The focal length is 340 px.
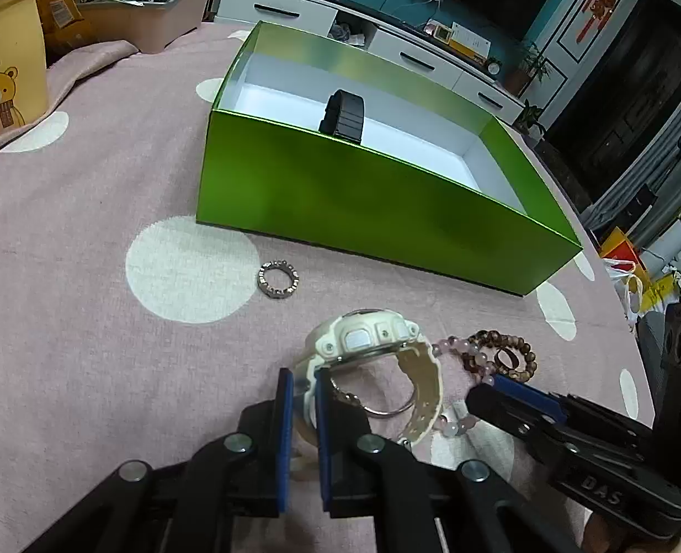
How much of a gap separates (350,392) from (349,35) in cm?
198.5

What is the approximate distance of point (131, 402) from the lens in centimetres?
11.4

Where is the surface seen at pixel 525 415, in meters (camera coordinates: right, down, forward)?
(0.093, 0.067, 0.140)

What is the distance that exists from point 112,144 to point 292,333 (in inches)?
7.23

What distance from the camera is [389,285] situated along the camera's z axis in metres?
0.21

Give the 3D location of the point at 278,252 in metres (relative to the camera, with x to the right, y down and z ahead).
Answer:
(-0.035, -0.014, 0.191)

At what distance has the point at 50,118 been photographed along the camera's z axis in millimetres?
175

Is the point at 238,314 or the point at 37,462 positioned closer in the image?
the point at 37,462

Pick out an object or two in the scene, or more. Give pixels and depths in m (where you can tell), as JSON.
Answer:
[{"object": "small silver ring", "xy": [278, 282]}, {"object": "black watch", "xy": [345, 118], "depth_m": 0.223}, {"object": "green box", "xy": [374, 201], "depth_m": 0.177}, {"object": "pen tray", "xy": [148, 8]}, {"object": "cream watch", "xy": [371, 336], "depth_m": 0.119}, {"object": "yellow bear pouch", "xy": [7, 85]}]

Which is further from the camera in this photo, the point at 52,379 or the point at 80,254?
the point at 80,254

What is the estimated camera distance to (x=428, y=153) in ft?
1.15

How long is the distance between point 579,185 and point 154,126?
2.94 meters

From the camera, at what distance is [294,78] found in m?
0.29

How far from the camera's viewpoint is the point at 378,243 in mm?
207

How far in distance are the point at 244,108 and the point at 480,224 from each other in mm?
216

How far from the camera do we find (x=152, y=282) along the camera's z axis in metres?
0.15

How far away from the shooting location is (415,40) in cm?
155.1

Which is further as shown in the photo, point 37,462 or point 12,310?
point 12,310
